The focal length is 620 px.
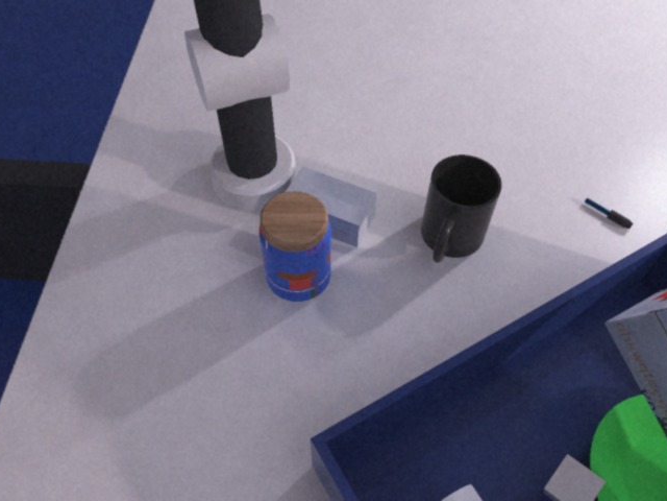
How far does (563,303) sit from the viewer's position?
548 mm

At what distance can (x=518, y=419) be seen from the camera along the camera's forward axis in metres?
0.56

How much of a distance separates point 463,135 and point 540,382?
0.33 metres

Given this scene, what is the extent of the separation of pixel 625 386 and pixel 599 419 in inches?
1.77

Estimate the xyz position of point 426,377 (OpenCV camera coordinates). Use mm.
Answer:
(77, 104, 508)

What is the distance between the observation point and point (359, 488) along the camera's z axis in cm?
52.7

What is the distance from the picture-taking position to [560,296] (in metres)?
0.55

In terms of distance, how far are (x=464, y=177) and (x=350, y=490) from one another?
349mm

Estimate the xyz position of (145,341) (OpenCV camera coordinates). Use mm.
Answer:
(-183, 89, 608)

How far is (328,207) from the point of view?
0.65 meters

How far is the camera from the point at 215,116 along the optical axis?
78.7cm

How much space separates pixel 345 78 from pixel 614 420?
52.9 cm

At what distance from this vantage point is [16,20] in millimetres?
2295

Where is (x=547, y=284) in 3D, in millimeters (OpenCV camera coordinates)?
(225, 36, 647)

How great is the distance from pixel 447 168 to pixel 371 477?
31.4 cm

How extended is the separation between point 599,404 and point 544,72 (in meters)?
0.47

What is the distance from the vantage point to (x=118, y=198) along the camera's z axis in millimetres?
710

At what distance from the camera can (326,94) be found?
2.664 feet
